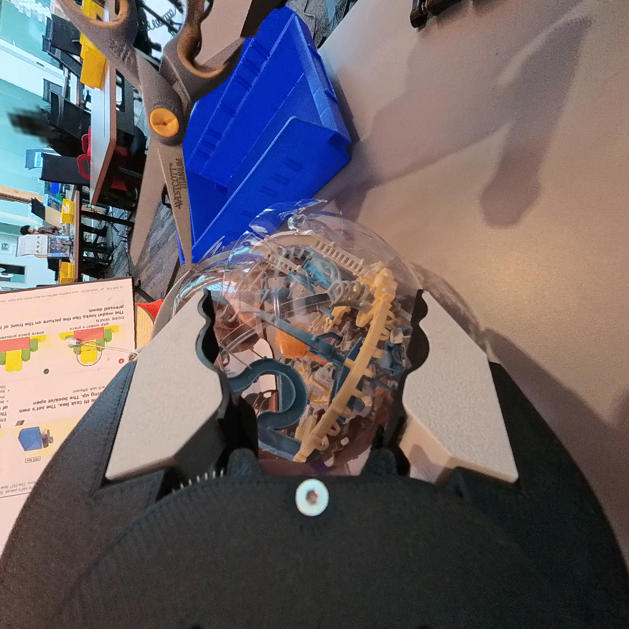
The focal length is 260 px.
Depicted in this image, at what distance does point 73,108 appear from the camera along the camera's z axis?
10.018ft

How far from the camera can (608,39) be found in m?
0.177

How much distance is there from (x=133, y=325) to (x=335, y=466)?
12.15 inches

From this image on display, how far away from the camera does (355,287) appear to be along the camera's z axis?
143mm

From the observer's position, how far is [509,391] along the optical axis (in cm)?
7.5

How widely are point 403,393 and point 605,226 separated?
0.212 metres

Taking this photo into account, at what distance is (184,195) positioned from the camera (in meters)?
0.183

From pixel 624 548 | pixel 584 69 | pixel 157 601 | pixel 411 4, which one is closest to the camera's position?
pixel 157 601

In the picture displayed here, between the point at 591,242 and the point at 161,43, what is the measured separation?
4.028 m

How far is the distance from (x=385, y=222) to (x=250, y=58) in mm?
304

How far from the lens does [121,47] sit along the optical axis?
0.162 meters

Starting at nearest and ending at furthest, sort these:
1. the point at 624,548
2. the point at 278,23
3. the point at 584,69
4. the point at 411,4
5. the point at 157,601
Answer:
1. the point at 157,601
2. the point at 624,548
3. the point at 584,69
4. the point at 411,4
5. the point at 278,23

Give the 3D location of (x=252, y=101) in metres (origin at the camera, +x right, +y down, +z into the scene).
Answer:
(-0.094, -0.325, 0.402)

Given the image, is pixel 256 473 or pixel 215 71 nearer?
pixel 256 473

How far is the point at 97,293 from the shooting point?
33.1cm

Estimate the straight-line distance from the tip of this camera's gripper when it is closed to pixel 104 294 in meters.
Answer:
0.319

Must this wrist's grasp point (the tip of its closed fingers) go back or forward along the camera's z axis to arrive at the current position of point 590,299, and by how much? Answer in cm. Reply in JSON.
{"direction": "forward", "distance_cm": 2.6}

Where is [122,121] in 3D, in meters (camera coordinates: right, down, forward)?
(-1.201, -1.209, 1.652)

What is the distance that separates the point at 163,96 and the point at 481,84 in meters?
0.256

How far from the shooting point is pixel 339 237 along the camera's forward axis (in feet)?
0.518

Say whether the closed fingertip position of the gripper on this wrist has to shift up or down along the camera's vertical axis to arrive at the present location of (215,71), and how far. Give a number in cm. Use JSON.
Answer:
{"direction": "up", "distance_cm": 15.3}

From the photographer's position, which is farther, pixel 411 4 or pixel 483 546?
pixel 411 4

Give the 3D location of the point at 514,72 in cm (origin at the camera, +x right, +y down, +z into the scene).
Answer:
(16.1, -19.5, 21.3)

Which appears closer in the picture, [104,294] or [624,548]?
[624,548]

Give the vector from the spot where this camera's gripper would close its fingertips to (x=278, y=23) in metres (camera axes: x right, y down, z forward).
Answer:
(-0.045, -0.351, 0.181)

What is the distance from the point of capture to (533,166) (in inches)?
7.95

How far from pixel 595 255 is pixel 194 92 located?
293 millimetres
